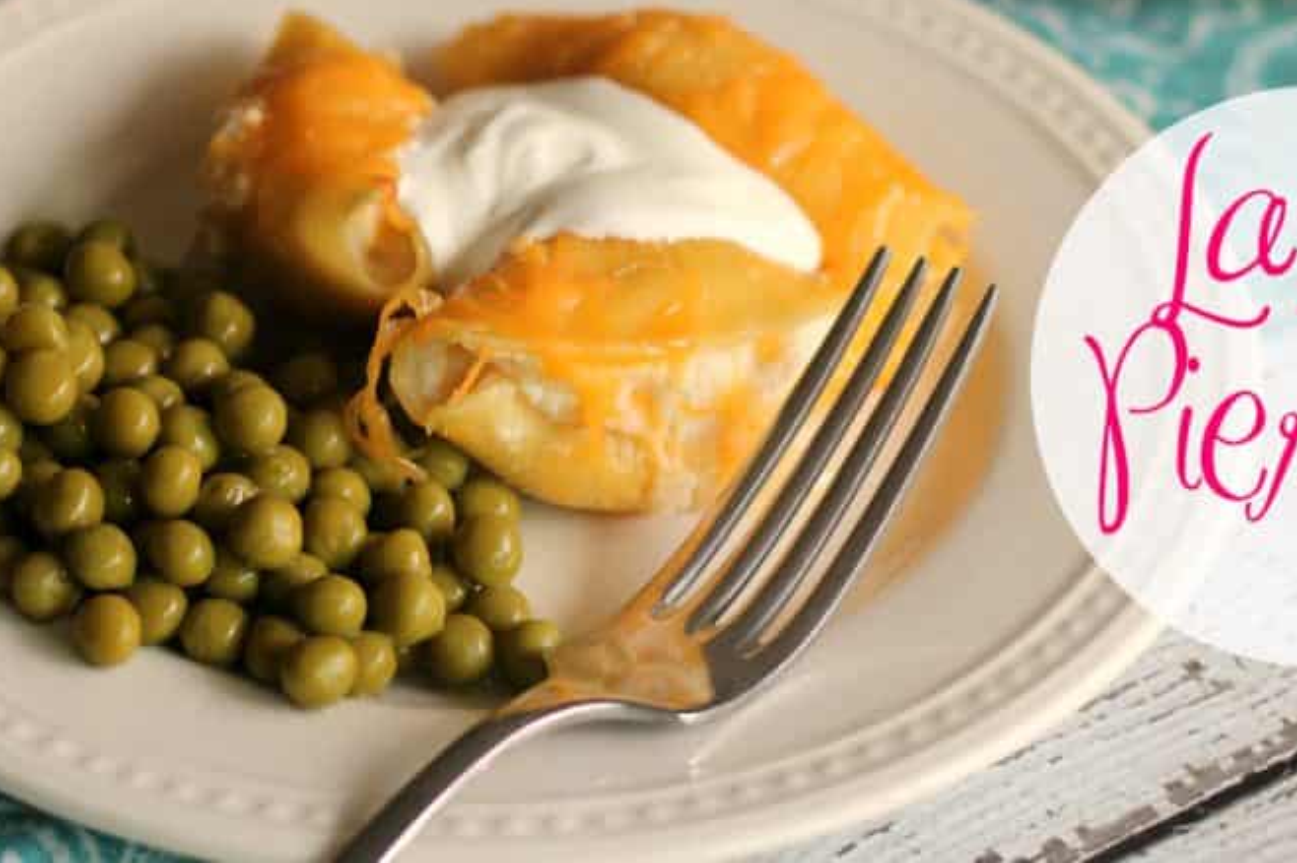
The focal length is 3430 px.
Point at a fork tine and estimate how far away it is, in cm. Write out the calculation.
Position in the image: (846, 473)
Edge pixels: (750, 639), (955, 268)
Size in pixels = sqrt((955 - 750)^2 + (639 - 268)^2) = 424 px
Actual size: about 5.3 cm
Depth = focal length * actual size / size in pixels = 3430 * 5.3 / 424 = 42.9 cm
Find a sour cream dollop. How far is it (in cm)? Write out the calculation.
Position in the image: (584, 178)
Edge pixels: (399, 162), (801, 209)
Size in pixels = sqrt((801 - 399)^2 + (209 - 162)^2) = 405 px
Actual size: about 5.5 cm
Depth = focal length * actual size / size in pixels = 3430 * 5.5 / 405 = 46.6 cm
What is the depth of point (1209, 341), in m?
0.462
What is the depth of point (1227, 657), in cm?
45.3
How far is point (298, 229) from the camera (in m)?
0.466
